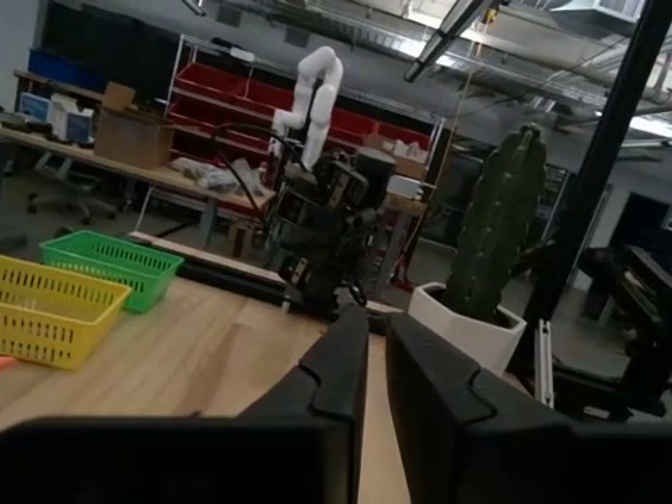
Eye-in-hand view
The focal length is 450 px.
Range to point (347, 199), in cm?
Roughly 59.0 cm from the viewpoint.
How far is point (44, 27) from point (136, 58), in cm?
Somewhere around 82.4 cm.
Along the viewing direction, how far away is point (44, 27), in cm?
415.1 cm, roughly.
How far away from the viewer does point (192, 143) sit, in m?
3.609 m.
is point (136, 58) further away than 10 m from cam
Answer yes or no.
no
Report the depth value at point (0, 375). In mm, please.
Its depth is about 386 mm.
